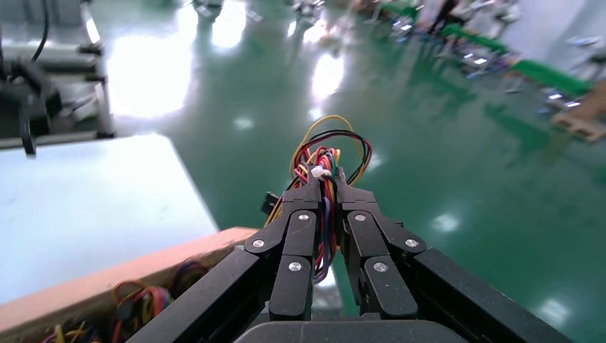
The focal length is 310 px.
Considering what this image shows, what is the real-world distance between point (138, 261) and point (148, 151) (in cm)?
67.3

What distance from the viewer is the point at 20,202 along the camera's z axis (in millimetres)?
779

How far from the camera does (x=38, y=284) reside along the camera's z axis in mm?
646

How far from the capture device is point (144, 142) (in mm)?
1071

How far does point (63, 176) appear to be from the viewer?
2.872ft

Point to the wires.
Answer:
(326, 161)

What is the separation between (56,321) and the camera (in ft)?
1.21

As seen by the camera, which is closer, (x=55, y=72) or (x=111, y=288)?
(x=111, y=288)

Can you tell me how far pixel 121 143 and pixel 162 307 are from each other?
830 millimetres

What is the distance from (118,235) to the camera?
783 millimetres

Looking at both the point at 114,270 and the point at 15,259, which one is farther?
the point at 15,259

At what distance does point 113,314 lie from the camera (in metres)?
0.41

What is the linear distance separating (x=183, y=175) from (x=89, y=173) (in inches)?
10.18

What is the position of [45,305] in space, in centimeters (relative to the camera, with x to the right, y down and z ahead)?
(-31.5, 15.8, 37.4)

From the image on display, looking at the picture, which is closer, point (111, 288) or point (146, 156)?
point (111, 288)

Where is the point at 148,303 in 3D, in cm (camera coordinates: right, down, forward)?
(-20.8, 17.1, 41.2)

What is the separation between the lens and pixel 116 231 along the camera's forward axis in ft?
2.59

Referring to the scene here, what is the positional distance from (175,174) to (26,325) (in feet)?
2.21
